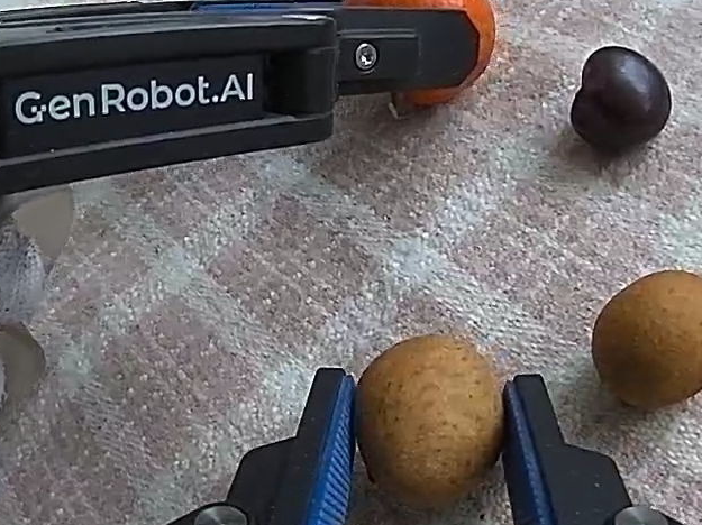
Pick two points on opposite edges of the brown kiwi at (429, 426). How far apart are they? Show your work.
Physical size ≈ 3.1 cm
Edge pixels: (429, 334), (429, 509)
Size in pixels = 509 − 334 = 175 px
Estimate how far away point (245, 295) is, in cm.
16.4
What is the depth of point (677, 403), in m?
0.118
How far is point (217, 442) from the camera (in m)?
0.140
